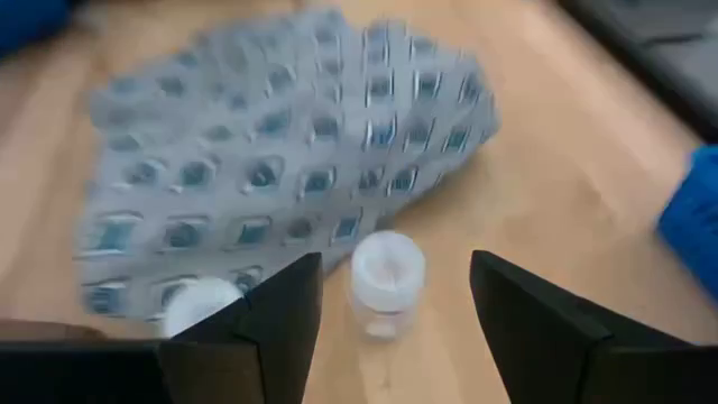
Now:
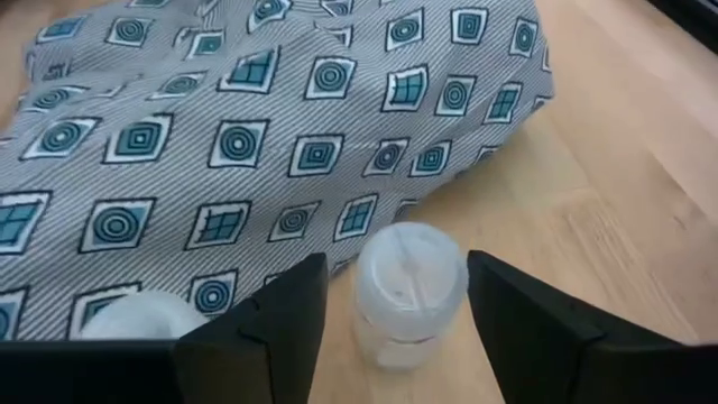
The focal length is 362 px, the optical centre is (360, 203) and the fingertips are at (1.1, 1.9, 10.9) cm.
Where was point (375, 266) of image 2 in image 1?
[363, 262]
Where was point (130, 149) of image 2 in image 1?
[187, 182]
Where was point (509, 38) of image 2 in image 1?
[458, 91]
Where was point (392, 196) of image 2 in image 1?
[373, 210]
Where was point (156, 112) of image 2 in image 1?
[204, 155]
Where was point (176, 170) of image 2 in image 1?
[219, 195]
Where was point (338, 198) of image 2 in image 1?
[333, 212]
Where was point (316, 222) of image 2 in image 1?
[318, 230]
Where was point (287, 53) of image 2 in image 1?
[296, 110]
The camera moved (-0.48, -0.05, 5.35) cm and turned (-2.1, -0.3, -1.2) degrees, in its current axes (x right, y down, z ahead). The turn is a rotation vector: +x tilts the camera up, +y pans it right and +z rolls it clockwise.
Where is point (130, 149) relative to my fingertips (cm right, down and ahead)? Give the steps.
Match in image 1: (187, 182)
Lens distortion: small
Without the rotation = (187, 182) rotated by (2.1, 0.3, 1.2) degrees = (189, 165)
Disparity in x = 189 - 130 = 59 px
Pixels from centre = 189 - 360 = -171 px
Depth = (focal length · move right - pixels from centre · move ahead) / disparity = (362 · (-0.48) - (-171) · 5.35) / 59 = (-173.76 - (-914.85)) / 59 = 741.09 / 59 = 12.6 cm
Right of the camera = (x - centre x) · depth / focal length = (130 - 360) · 12.6 / 362 = -8.0 cm
Down from the camera = (y - centre y) · depth / focal length = (149 - 203) · 12.6 / 362 = -1.9 cm
Offset = (right, down, depth) - fingertips = (-8.0, -1.9, 12.6) - (1.1, 1.9, 10.9) = (-9.1, -3.8, 1.7) cm
Between the fingers? no
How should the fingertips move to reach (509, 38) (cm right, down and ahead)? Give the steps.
Match in image 1: (458, 91)
Lens distortion: small
Without the rotation = (458, 91) rotated by (2.1, 0.3, 1.2) degrees = (464, 78)
Disparity in x = 464 - 509 = -45 px
Pixels from centre = 464 - 360 = 104 px
Depth = (focal length · move right - pixels from centre · move ahead) / disparity = (362 · (-0.48) - 104 · 5.35) / (-45) = (-173.76 - 556.4) / (-45) = -730.16 / (-45) = 16.2 cm
Right of the camera ≈ 6.8 cm
Down from the camera ≈ -7.5 cm
Offset = (right, down, depth) - fingertips = (6.8, -7.5, 16.2) - (1.1, 1.9, 10.9) = (5.7, -9.4, 5.3) cm
Between the fingers? no
